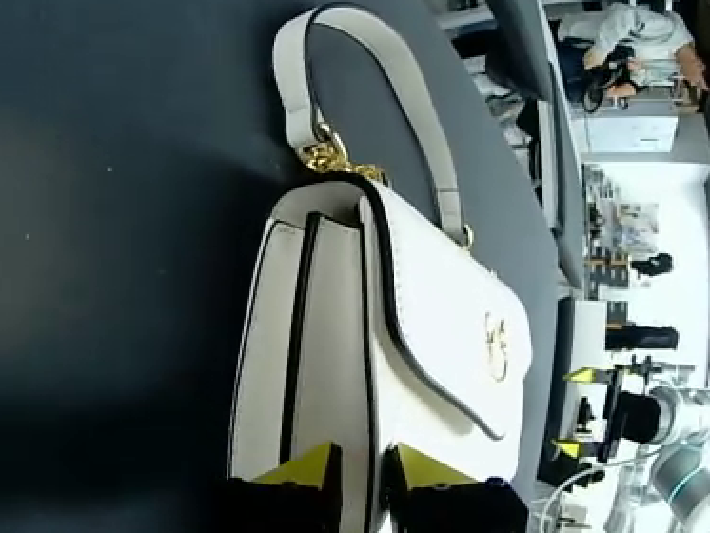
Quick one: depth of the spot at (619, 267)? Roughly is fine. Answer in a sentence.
Its depth is about 452 centimetres.
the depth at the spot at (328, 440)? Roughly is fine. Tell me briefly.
11 centimetres, roughly.
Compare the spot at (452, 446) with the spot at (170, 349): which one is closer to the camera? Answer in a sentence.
The spot at (170, 349) is nearer the lens.
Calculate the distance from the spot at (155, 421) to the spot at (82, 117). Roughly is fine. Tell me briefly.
Roughly 9 centimetres in a straight line.
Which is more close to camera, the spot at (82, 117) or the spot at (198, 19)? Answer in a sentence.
It looks like the spot at (82, 117) is nearer.
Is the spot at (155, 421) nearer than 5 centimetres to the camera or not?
No.
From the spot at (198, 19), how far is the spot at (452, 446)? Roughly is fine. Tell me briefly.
Approximately 18 centimetres.
